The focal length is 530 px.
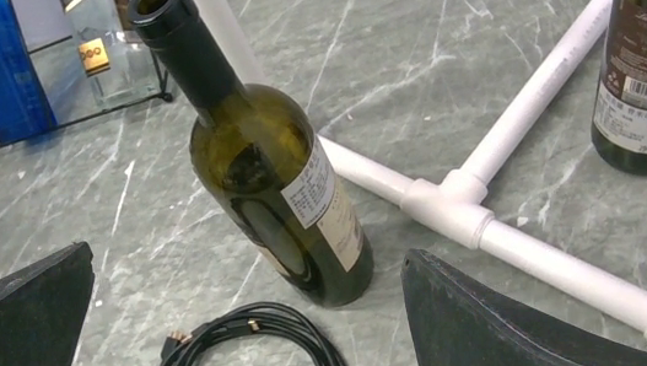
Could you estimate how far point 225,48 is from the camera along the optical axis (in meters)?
0.435

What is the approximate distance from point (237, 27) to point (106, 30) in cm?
24.4

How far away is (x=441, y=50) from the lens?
1.828 feet

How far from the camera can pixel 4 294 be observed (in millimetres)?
97

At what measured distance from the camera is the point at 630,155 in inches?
16.07

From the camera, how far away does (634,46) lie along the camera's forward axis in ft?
1.101

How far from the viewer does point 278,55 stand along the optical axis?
0.627 metres

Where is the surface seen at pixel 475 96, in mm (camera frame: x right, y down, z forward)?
(139, -80, 514)

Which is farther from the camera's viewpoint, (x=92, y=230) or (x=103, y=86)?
(x=103, y=86)

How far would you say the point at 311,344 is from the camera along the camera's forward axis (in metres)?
0.424

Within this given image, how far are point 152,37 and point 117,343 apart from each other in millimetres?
351

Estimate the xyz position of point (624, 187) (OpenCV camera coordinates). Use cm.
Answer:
(22.7, 0.4, 43.0)

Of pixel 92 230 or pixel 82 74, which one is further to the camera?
pixel 82 74

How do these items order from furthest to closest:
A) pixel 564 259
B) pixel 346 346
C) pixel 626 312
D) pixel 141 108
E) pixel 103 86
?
pixel 141 108
pixel 103 86
pixel 346 346
pixel 564 259
pixel 626 312

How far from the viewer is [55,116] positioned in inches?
27.53

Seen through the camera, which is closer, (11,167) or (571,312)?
(571,312)

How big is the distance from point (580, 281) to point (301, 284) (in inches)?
7.50

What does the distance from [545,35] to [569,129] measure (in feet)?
0.373

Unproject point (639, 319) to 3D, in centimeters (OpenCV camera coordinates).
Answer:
(19.9, 8.7, 35.9)

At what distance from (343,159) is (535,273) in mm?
183

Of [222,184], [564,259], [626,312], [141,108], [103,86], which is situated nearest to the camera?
[222,184]

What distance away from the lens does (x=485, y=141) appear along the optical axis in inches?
17.92

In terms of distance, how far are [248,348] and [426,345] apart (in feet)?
1.114
